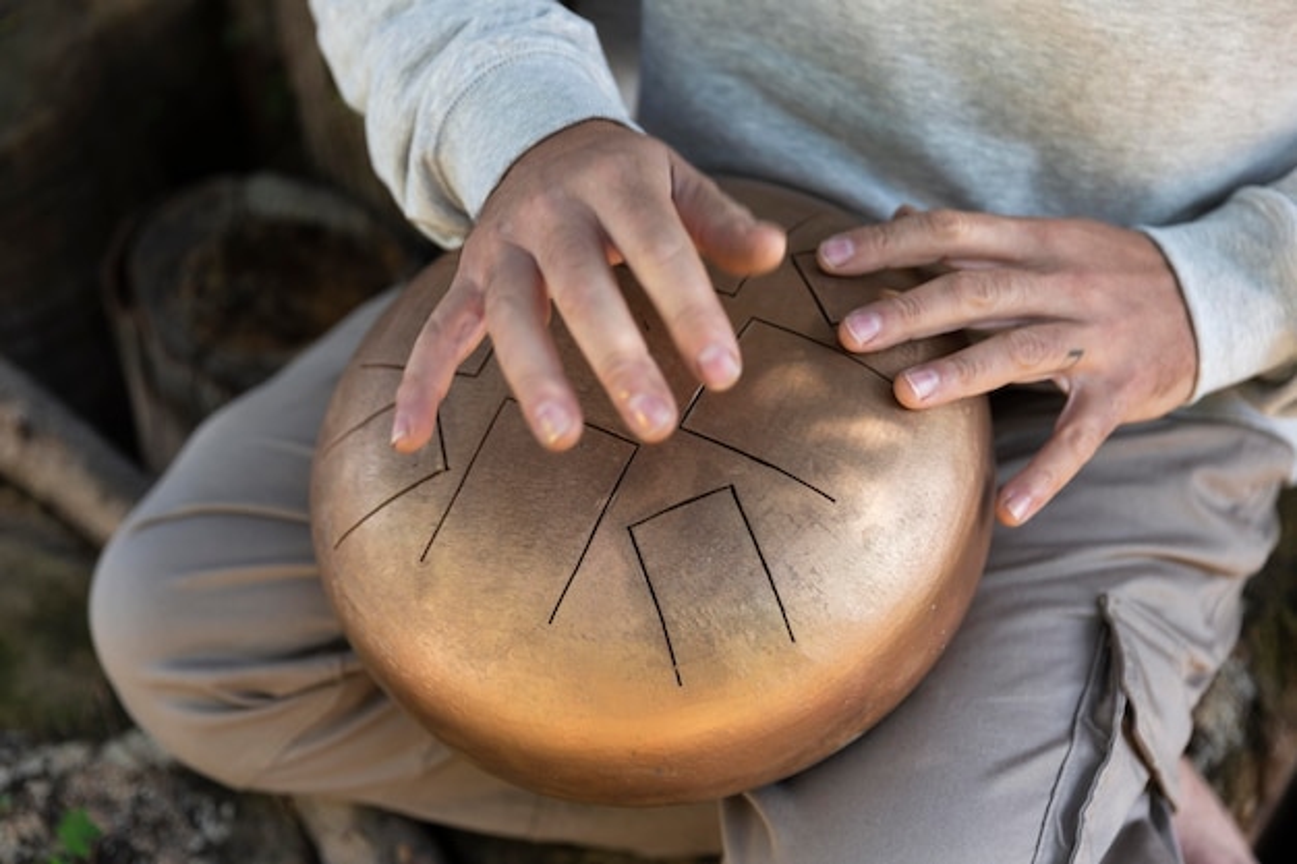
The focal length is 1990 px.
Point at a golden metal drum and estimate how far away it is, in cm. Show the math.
Position in the image: (661, 548)
Edges: (332, 597), (991, 492)
Apparent span = √((991 − 332)² + (597 − 492)²) = 667 px
Real span ≈ 31.0 cm
Depth = focal length × real span ÷ apparent span = 1990 × 31.0 ÷ 667 = 92.5 cm
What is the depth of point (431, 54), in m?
1.080
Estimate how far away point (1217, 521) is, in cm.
116.2
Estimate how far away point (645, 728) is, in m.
0.917
